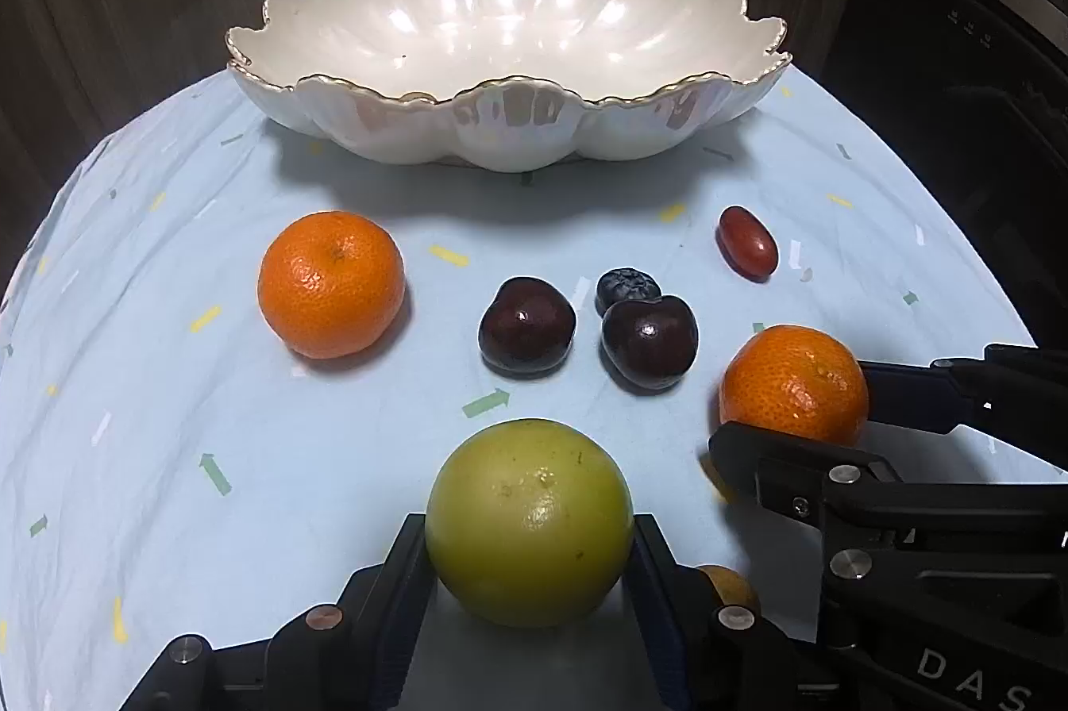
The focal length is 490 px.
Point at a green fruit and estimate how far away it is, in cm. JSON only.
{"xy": [527, 527], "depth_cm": 8.8}
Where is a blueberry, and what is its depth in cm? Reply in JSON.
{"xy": [624, 283], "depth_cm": 15.2}
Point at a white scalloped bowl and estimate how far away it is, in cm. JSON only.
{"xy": [505, 54], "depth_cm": 24.6}
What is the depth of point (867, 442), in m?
0.14
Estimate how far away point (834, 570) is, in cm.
6.1
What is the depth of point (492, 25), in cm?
26.0
